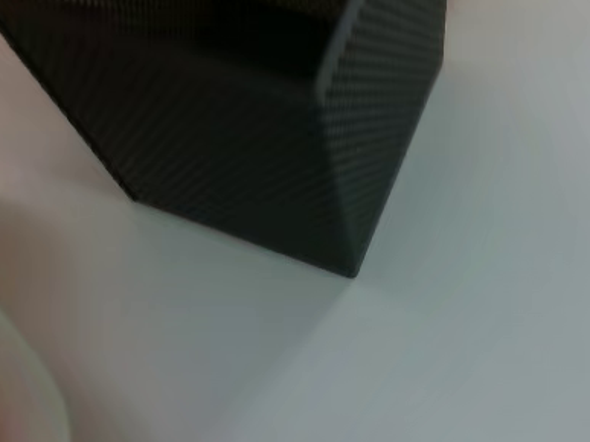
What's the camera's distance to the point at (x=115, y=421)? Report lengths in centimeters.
Maybe 24.7 cm.
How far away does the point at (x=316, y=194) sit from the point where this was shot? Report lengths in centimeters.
Depth: 19.9 cm.
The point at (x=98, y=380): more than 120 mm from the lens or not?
Yep
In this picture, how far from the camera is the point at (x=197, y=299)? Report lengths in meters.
It's about 0.256 m away.
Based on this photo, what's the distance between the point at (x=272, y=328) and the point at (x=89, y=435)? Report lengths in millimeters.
It's about 56 mm.
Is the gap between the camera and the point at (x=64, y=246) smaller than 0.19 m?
Nope
